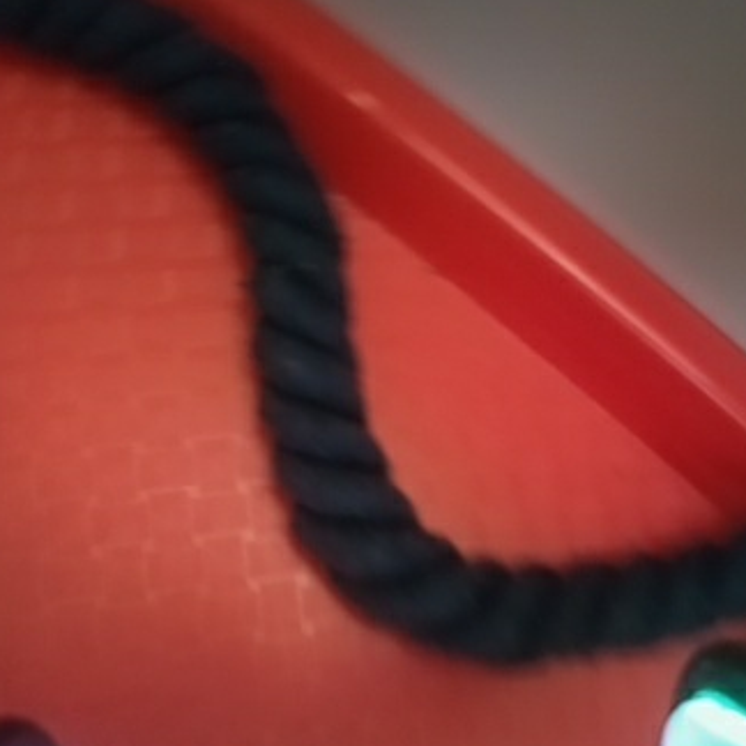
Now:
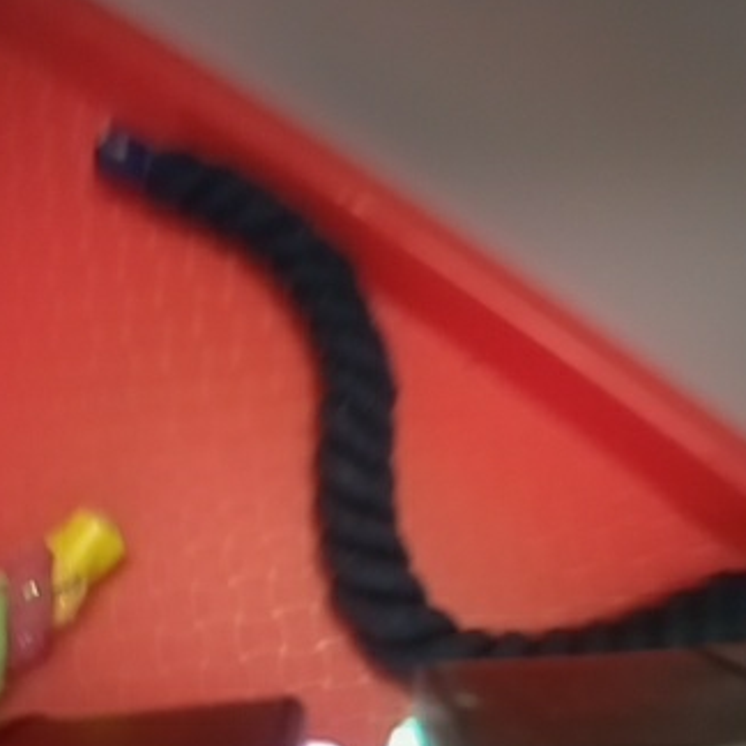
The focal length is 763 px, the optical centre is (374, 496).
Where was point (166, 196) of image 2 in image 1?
[35, 31]
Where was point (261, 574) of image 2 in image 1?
[137, 542]
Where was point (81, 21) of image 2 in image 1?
out of view
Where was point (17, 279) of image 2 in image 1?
out of view
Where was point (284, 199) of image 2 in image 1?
[190, 35]
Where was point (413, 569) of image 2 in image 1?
moved
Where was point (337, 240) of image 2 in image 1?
[259, 93]
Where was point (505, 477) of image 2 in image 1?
[472, 423]
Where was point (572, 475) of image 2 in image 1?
[560, 423]
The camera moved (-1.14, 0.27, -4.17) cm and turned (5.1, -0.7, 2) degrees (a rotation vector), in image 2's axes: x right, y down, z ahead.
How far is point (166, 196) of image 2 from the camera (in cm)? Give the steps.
Same point in image 1: (35, 31)
Lens distortion: too large to triangulate
Depth ~ 17.5 cm
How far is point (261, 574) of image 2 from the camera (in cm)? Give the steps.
Same point in image 1: (137, 542)
Lens distortion: small
Corrected for the turn = (137, 542) rotated by (-5.1, 0.7, -2) degrees = (148, 619)
Shift in x = 148 - 261 = -113 px
Pixels from centre = 148 - 374 = -226 px
Depth = (focal length * move right - pixels from centre * move ahead) / shift = (763 * (-1.14) - (-226) * (-4.17)) / (-113) = (-869.82 - 942.42) / (-113) = -1812.24 / (-113) = 16.0 cm
